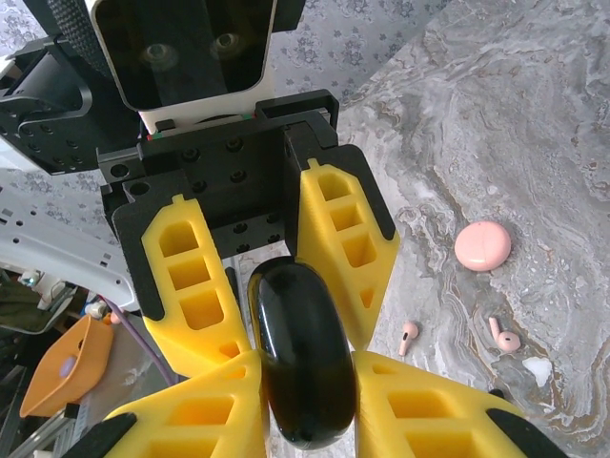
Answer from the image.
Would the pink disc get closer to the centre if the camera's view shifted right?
yes
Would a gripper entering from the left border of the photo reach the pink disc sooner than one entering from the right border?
no
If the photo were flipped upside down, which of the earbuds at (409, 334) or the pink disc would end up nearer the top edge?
the earbuds
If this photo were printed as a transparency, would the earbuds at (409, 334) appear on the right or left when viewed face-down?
left
